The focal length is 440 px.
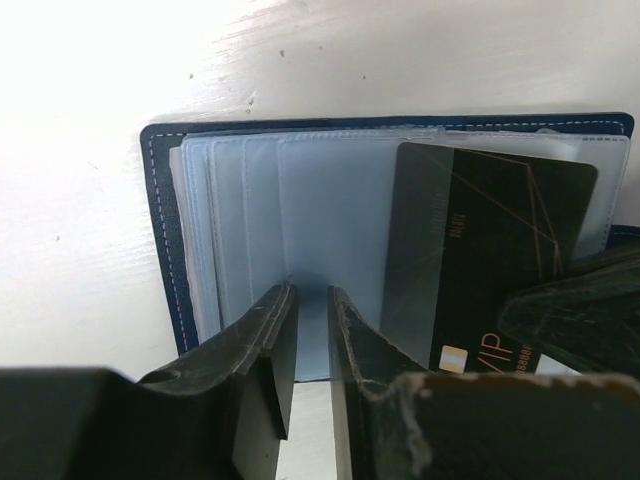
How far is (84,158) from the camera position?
13.8 cm

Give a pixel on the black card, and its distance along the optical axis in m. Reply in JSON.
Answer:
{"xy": [484, 240], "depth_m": 0.143}

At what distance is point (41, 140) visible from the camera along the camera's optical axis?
0.441 feet

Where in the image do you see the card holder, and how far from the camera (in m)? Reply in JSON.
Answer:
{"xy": [155, 200], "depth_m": 0.143}

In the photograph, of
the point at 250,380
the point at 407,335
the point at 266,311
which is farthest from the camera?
the point at 407,335

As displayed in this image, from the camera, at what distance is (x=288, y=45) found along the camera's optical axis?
13.0cm

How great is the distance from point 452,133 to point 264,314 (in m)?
0.084

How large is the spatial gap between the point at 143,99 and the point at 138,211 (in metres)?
0.037

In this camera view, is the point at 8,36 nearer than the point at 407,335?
Yes

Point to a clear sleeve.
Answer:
(334, 220)

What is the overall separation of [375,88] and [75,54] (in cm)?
9.0

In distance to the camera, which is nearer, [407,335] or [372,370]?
[372,370]

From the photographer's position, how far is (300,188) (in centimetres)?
14.3

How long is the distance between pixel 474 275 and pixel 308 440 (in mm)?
108

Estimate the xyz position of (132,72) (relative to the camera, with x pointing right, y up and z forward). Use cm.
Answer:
(-5.6, 5.0, 12.9)

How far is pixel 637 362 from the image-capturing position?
4.51 inches

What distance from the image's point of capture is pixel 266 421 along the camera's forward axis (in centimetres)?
9.1

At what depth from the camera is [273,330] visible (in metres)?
0.102

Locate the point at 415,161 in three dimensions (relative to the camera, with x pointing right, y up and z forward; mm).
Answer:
(31, 25, 139)

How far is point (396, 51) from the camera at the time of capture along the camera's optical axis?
0.133 metres
